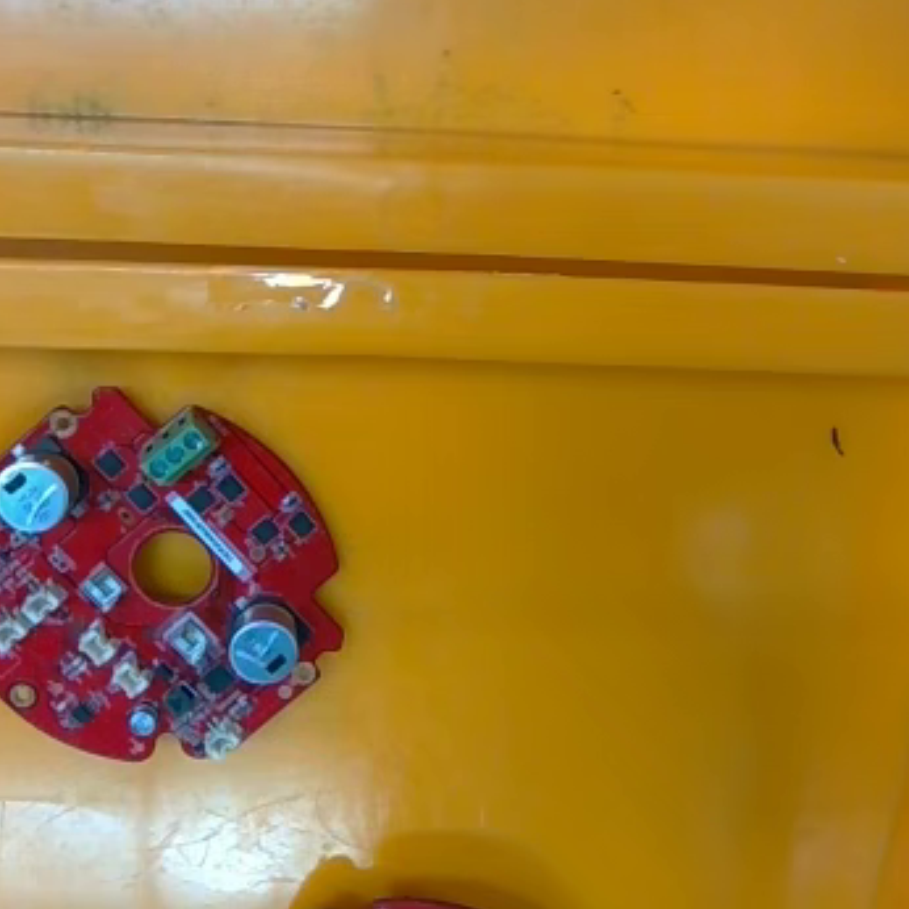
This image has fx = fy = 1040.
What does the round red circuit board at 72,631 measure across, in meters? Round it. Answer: 0.09 meters.
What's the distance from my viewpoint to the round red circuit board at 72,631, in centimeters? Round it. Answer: 25 centimeters.
